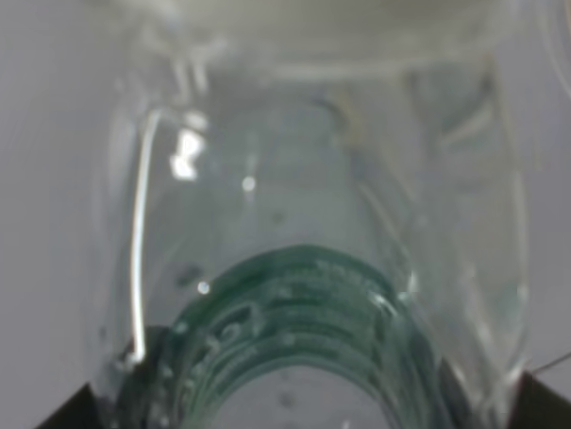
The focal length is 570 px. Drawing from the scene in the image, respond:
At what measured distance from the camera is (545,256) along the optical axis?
0.461 metres

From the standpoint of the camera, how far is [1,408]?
375 millimetres

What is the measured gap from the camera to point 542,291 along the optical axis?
1.544 feet

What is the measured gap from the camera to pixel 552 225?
1.493ft

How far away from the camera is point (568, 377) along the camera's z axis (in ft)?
1.683

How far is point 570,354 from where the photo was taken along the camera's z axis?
0.510m
